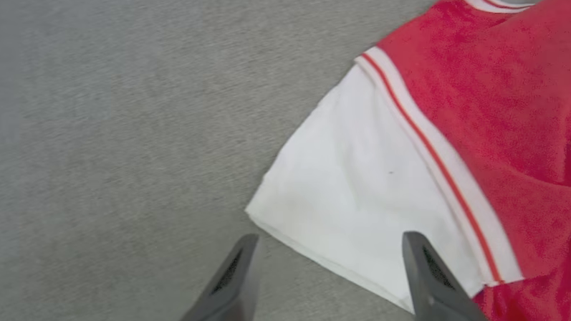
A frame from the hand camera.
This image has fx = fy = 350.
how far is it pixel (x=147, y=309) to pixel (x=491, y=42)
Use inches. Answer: 10 inches.
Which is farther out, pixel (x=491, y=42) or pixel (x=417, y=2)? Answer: Pixel (x=417, y=2).
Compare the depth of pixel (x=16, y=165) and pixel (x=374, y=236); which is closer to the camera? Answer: Pixel (x=374, y=236).
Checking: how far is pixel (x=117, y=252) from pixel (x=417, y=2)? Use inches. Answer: 10 inches.
